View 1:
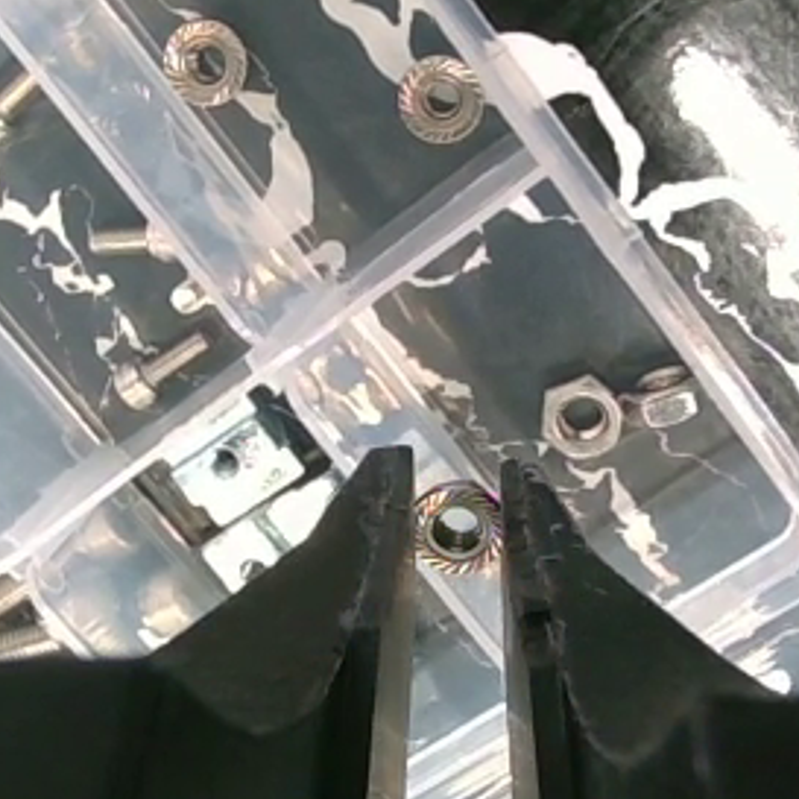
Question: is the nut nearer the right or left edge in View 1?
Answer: right

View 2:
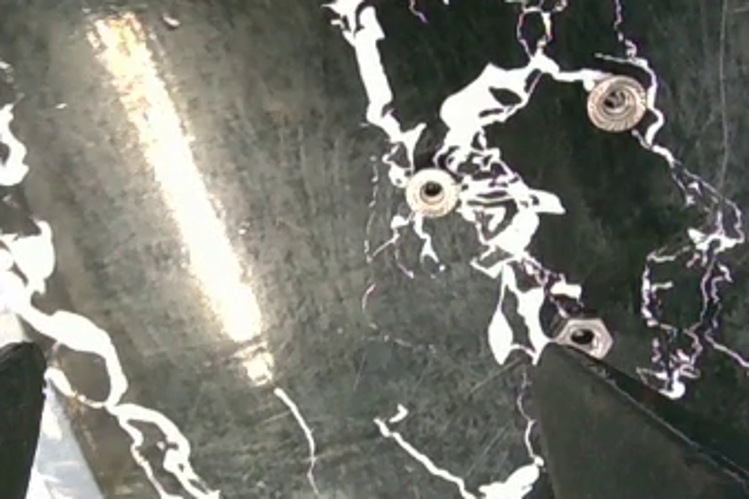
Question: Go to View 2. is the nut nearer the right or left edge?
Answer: right

